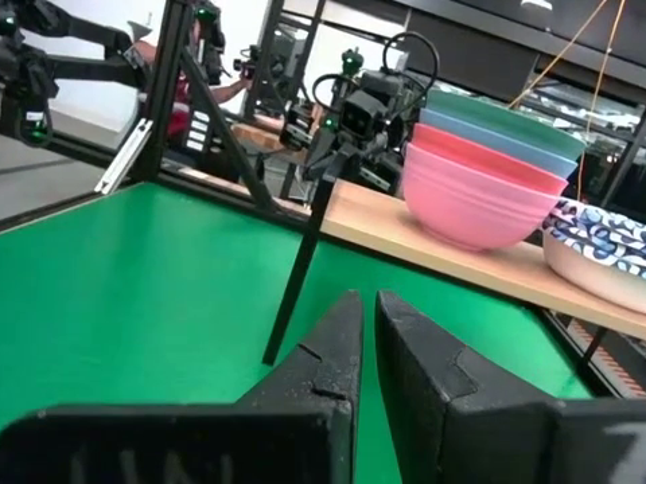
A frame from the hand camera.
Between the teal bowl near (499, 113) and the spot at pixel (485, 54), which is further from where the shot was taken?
The spot at pixel (485, 54)
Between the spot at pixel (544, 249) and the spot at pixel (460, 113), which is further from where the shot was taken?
The spot at pixel (544, 249)
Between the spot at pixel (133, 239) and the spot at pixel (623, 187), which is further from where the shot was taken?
The spot at pixel (623, 187)
